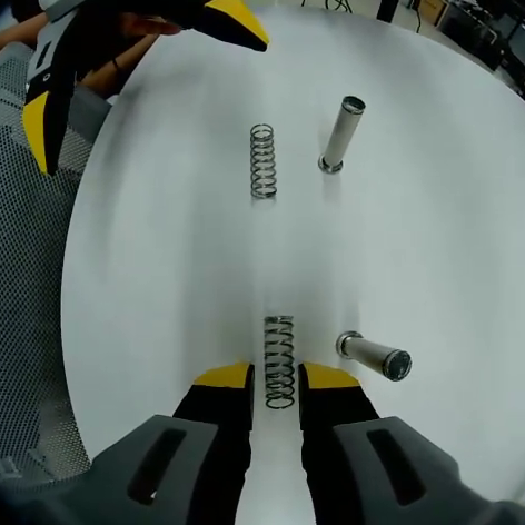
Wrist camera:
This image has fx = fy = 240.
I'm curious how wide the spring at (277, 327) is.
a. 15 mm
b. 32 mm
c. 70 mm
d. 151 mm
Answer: a.
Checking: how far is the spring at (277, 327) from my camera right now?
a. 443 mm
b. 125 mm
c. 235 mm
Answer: b.
